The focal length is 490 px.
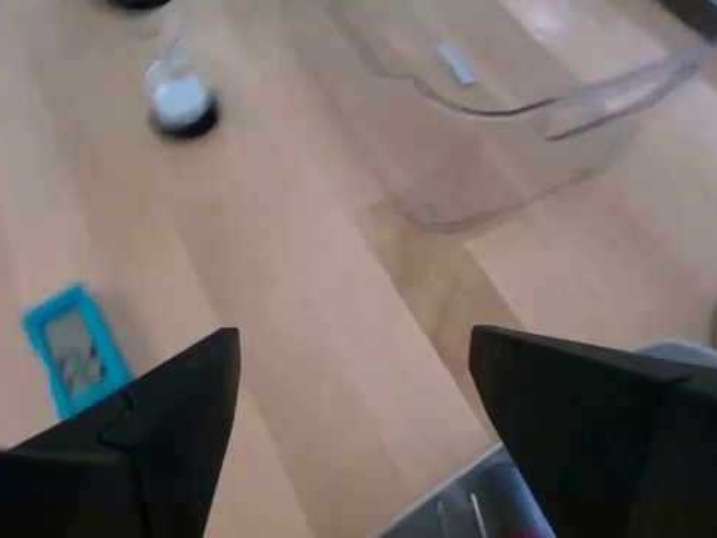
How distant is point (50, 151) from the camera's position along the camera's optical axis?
11.77 inches

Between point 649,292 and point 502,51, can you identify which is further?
point 502,51

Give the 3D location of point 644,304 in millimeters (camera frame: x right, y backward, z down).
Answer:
(151, -270, 19)

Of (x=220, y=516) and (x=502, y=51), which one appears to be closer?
(x=220, y=516)

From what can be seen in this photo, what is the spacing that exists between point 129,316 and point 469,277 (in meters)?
0.19

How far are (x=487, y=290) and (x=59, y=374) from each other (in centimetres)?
22.4

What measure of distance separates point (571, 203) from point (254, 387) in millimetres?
209

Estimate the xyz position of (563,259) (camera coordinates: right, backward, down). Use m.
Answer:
(0.113, -0.280, -0.005)

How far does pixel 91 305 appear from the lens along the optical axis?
0.792ft

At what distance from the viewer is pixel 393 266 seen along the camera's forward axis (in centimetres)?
27.3

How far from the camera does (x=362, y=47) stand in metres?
0.35

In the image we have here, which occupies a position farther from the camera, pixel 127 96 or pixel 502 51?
pixel 502 51

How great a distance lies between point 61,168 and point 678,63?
0.42m

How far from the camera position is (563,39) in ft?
1.17

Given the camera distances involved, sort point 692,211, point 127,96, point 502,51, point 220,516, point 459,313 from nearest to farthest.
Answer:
point 220,516
point 459,313
point 692,211
point 127,96
point 502,51

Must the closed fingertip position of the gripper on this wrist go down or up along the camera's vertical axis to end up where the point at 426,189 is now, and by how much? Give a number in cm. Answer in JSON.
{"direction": "up", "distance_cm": 6.6}

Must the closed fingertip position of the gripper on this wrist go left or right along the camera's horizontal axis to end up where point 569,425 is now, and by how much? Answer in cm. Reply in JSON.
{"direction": "right", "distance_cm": 3.1}

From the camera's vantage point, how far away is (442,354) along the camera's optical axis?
25.3cm

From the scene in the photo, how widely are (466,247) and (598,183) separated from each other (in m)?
0.09

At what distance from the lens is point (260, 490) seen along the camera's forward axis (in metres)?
0.22

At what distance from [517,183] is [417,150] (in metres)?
0.06

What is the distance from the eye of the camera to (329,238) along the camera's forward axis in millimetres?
279

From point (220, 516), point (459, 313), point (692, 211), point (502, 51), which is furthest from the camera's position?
point (502, 51)

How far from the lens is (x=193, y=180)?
0.29 m

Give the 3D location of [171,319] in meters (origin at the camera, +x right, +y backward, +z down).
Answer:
(-0.101, -0.254, 0.027)

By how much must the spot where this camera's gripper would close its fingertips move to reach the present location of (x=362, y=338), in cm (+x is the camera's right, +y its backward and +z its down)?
(0.0, -14.5, 1.8)

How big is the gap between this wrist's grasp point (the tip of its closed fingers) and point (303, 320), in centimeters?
15.1
